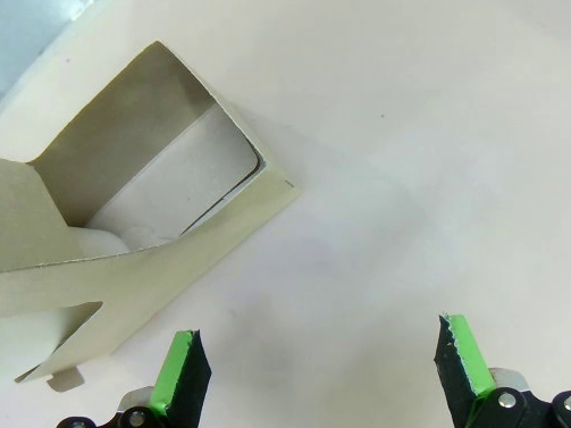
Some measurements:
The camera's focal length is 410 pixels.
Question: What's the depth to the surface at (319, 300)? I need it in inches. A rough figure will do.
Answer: 9 inches

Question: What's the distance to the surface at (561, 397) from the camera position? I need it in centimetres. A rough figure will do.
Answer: 8 centimetres

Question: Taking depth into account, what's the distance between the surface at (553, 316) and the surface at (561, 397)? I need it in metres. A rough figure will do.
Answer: 0.16 metres

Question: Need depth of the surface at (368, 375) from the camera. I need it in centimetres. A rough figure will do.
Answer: 22 centimetres

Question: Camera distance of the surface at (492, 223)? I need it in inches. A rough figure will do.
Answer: 9 inches

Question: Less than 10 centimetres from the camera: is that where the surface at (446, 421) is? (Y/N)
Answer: N

